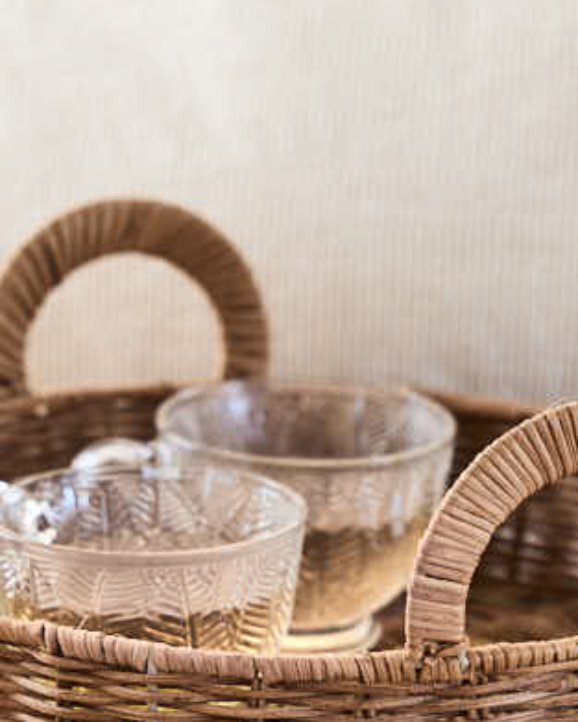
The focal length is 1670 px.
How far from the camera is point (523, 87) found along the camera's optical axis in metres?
1.07

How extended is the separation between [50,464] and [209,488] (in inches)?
7.4

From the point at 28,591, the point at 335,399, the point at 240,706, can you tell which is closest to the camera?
the point at 240,706

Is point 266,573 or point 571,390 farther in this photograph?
point 571,390

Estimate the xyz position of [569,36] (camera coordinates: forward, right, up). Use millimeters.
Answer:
(1075, 178, 205)

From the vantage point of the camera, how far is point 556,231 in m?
1.05

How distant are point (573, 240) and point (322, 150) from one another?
17cm

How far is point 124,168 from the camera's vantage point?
1093 mm

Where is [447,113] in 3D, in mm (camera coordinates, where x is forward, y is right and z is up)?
(1074, 101, 157)

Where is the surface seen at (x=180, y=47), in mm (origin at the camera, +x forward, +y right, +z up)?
(1114, -71, 205)

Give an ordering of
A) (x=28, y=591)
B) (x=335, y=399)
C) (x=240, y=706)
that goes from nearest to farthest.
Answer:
(x=240, y=706) → (x=28, y=591) → (x=335, y=399)

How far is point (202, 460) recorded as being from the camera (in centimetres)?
90

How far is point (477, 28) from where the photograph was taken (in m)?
1.09

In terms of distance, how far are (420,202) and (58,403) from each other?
261 millimetres

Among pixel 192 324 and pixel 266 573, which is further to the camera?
pixel 192 324

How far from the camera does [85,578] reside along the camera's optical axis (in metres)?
0.72

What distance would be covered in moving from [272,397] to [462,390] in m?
0.15

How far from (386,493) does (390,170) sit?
27cm

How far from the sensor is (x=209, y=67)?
3.61 ft

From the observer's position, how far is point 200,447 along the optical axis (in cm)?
90

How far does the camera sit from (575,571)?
39.1 inches

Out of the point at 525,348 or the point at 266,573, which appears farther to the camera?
the point at 525,348

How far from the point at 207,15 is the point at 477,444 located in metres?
0.34
